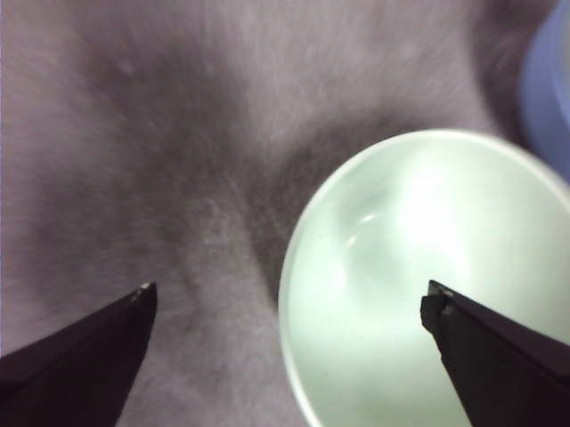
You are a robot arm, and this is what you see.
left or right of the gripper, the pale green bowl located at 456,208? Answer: right
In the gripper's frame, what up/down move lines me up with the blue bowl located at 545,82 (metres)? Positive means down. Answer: -0.063
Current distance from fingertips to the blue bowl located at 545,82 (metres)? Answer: 0.164
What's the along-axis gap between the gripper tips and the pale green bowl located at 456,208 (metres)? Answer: 0.069
